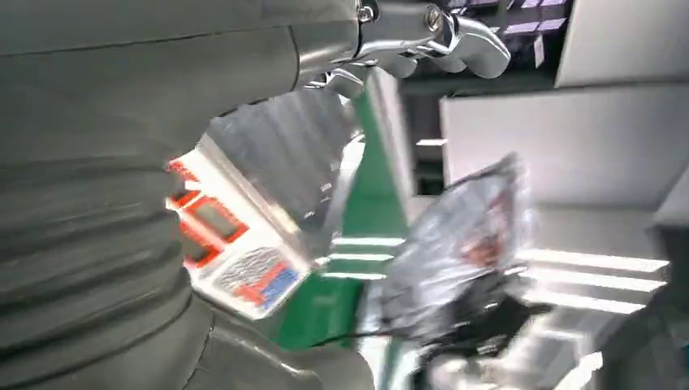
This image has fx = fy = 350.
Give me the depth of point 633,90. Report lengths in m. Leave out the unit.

2.15

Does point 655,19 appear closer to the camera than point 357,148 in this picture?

nope

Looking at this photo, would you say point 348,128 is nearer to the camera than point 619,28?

yep

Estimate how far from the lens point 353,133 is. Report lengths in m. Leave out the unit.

0.53

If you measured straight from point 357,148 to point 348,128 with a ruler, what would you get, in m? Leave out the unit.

0.04

